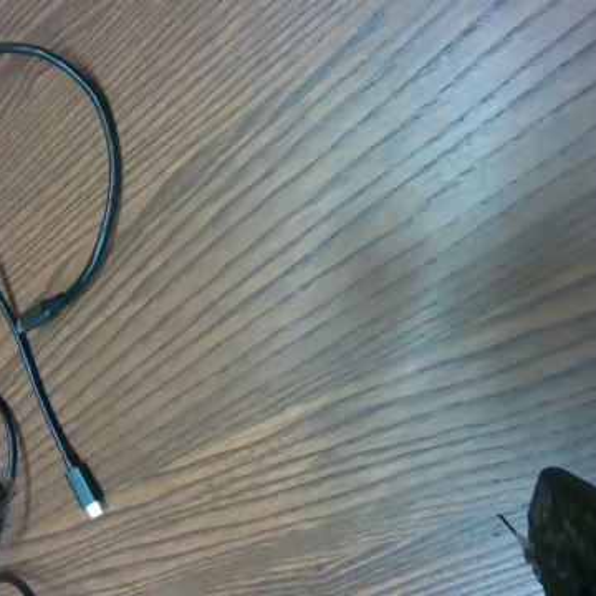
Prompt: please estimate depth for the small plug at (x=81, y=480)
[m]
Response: Somewhere near 0.301 meters.

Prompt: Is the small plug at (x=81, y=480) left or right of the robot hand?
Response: For the small plug at (x=81, y=480), it's left.

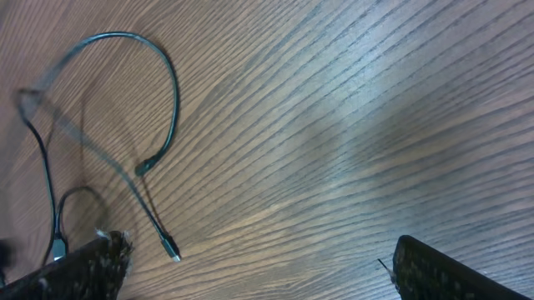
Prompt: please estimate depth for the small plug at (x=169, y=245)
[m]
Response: Somewhere near 0.303 meters.

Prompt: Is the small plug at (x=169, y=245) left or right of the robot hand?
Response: For the small plug at (x=169, y=245), it's left.

